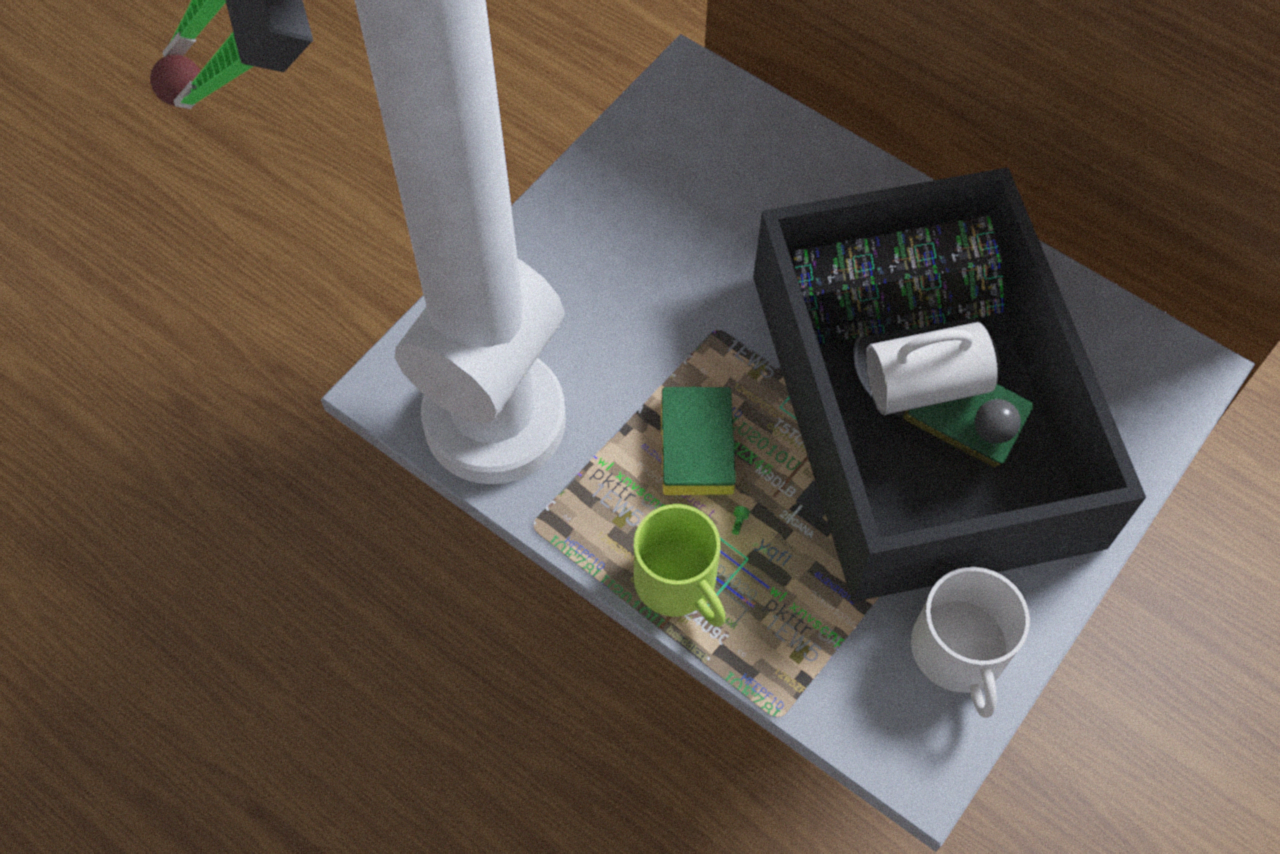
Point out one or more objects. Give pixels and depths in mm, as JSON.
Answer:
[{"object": "box", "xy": [902, 280], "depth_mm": 1437}]

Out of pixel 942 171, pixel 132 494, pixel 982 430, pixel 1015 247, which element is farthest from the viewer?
pixel 132 494

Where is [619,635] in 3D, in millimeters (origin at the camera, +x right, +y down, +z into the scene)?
(-32, 322, 2269)

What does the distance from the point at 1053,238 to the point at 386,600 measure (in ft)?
3.822

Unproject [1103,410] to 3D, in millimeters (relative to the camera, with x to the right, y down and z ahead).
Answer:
(432, -15, 1367)

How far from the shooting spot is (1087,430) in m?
1.395

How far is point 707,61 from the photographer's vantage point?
1.720 m

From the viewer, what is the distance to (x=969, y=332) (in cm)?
137.6

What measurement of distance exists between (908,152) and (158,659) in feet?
4.437

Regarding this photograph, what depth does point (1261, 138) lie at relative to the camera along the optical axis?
1.404 metres

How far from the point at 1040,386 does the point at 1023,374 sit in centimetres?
3.4

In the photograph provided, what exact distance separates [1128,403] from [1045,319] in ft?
0.485

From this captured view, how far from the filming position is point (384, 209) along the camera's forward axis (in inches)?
103.95

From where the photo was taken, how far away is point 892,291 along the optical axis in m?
1.448

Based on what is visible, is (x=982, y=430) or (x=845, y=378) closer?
(x=982, y=430)

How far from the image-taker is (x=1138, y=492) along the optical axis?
1.328 meters

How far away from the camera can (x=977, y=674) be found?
1320 millimetres
